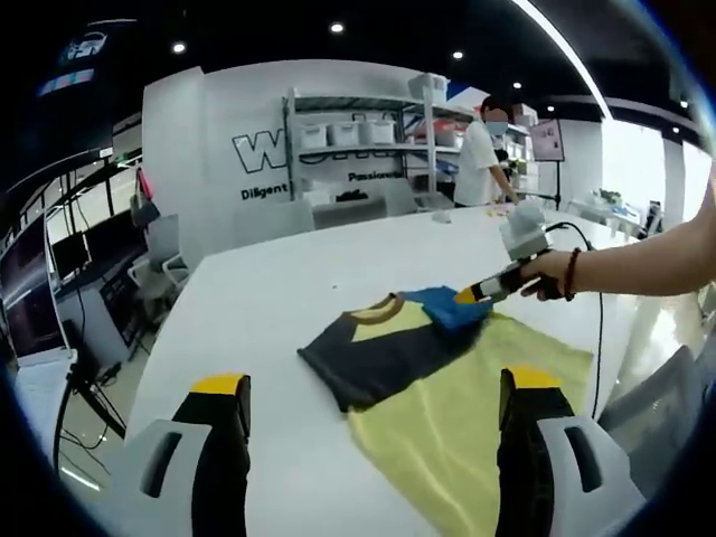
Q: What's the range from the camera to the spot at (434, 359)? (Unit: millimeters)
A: 332 mm
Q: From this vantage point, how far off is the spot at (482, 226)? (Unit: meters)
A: 1.022 m
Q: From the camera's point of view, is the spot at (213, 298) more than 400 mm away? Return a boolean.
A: true
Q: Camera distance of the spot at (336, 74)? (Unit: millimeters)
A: 2217 mm
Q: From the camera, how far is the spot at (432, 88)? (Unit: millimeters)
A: 2175 mm
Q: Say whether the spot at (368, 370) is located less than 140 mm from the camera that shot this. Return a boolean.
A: false
